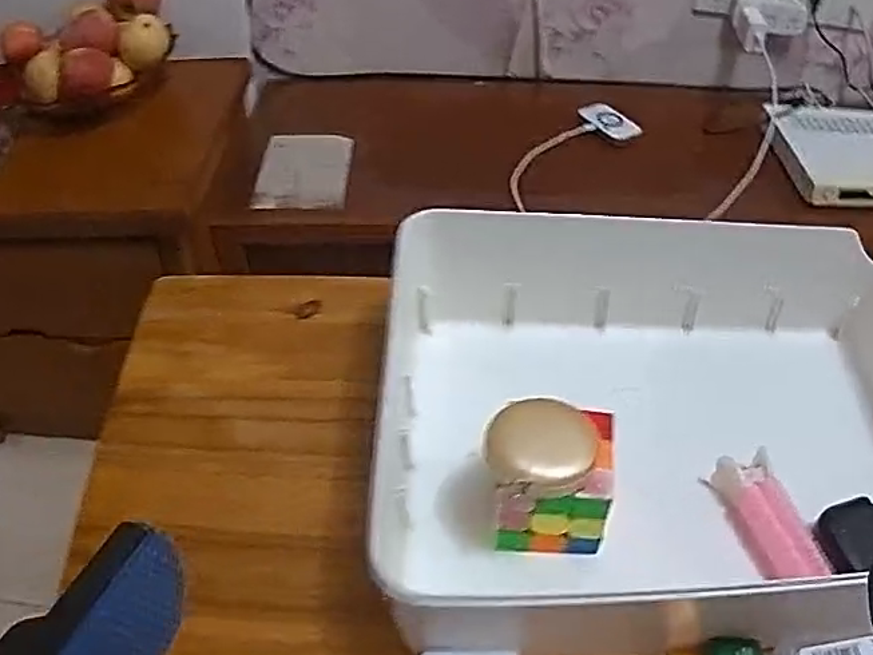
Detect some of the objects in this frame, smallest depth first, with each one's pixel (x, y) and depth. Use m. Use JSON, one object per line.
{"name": "gold oval object", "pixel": [540, 443], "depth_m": 0.365}
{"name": "rubik's cube", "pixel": [567, 521], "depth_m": 0.381}

